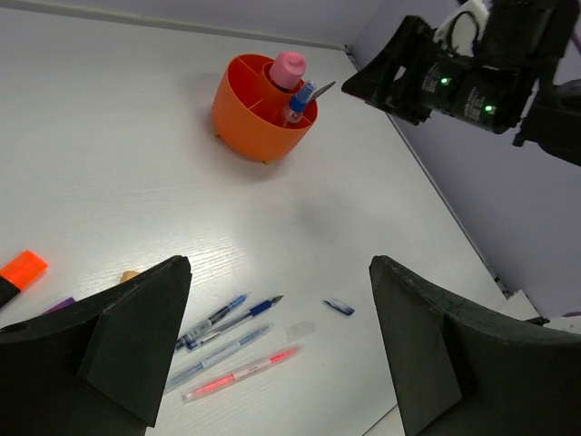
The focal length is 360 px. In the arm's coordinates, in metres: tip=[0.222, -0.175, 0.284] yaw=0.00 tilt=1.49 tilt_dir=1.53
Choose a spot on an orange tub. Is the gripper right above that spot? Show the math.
Orange tub: at (247, 108)
Spot straight below the gripper: (159, 376)
Error right in the image ≈ 0.031 m
Error up in the image ≈ 0.317 m
Image right, in the arm's axes = (cos(yaw), sin(yaw)) = (cos(0.00), sin(0.00)) = (1.000, 0.000)
Image up, in the arm's axes = (-sin(yaw), cos(yaw)) = (0.000, 1.000)
Move = error right × image right + error up × image up = 0.031 × (1.000, 0.000) + 0.317 × (0.000, 1.000) = (0.031, 0.317) m
Target = tip + move = (0.222, -0.175) + (0.031, 0.317) = (0.253, 0.142) m
Distance to move = √(0.031² + 0.317²) = 0.319 m
Lined up (within 0.02 m)? 0.319 ≥ 0.02, so no
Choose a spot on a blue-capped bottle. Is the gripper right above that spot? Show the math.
Blue-capped bottle: at (293, 111)
Spot straight below the gripper: (159, 376)
Error right in the image ≈ 0.098 m
Error up in the image ≈ 0.344 m
Image right, in the arm's axes = (cos(yaw), sin(yaw)) = (cos(0.00), sin(0.00)) = (1.000, 0.000)
Image up, in the arm's axes = (-sin(yaw), cos(yaw)) = (0.000, 1.000)
Move = error right × image right + error up × image up = 0.098 × (1.000, 0.000) + 0.344 × (0.000, 1.000) = (0.098, 0.344) m
Target = tip + move = (0.222, -0.175) + (0.098, 0.344) = (0.320, 0.169) m
Distance to move = √(0.098² + 0.344²) = 0.358 m
Lined up (within 0.02 m)? 0.358 ≥ 0.02, so no
